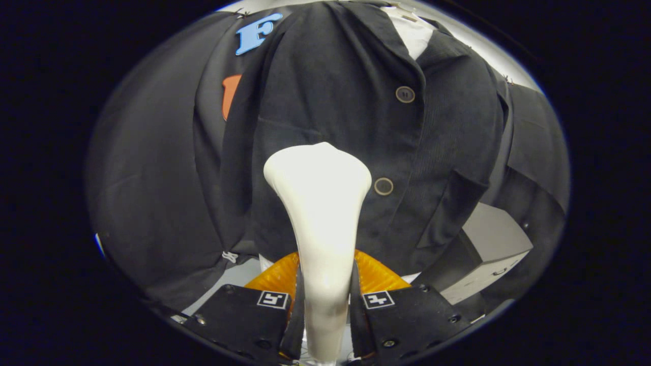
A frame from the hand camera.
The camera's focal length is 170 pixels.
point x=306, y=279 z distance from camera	9.7 cm
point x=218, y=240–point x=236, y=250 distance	21.0 cm
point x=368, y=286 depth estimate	8.2 cm
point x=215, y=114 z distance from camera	56.8 cm
